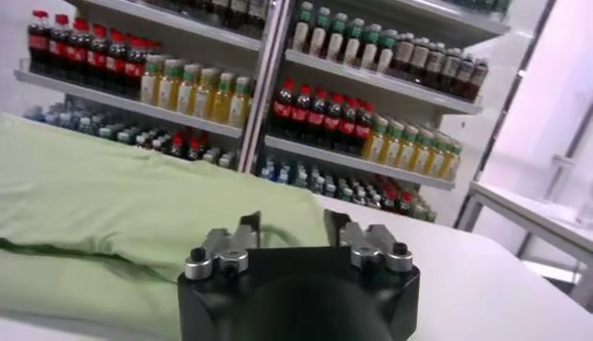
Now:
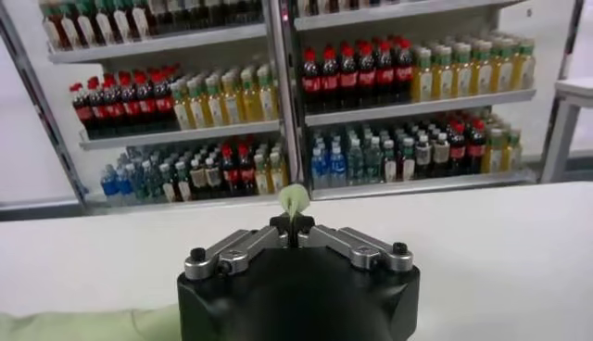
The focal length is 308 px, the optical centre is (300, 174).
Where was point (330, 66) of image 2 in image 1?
[303, 100]
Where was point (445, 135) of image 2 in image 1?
[379, 197]
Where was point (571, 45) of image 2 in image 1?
[486, 158]
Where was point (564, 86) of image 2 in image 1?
[477, 186]
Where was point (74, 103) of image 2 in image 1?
[30, 28]
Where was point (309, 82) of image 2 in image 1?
[280, 107]
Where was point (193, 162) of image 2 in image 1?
[138, 138]
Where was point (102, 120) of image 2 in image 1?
[55, 57]
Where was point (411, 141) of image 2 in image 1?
[350, 192]
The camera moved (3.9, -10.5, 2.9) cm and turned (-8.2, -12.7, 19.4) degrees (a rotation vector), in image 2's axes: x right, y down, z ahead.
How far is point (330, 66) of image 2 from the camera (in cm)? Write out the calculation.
Same point in image 1: (303, 100)
Lens distortion: small
With the camera's turn undone = (303, 100) rotated by (8.2, 12.7, -19.4) degrees = (339, 42)
Parallax in y = 42 - 66 = -24 px
Pixels from centre = 42 - 174 = -132 px
Depth = (focal length · move down - pixels from centre · move ahead) / parallax = (308 · (-10.5) - (-132) · 2.9) / (-24) = (-3234 - (-382.8)) / (-24) = -2851.2 / (-24) = 118.8 cm
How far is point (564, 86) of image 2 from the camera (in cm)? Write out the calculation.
Same point in image 1: (477, 186)
Lens distortion: small
With the camera's turn undone = (477, 186) rotated by (8.2, 12.7, -19.4) degrees = (571, 56)
Parallax in y = 56 - 86 = -30 px
Pixels from centre = 56 - 174 = -118 px
Depth = (focal length · move down - pixels from centre · move ahead) / parallax = (308 · (-10.5) - (-118) · 2.9) / (-30) = (-3234 - (-342.2)) / (-30) = -2891.8 / (-30) = 96.4 cm
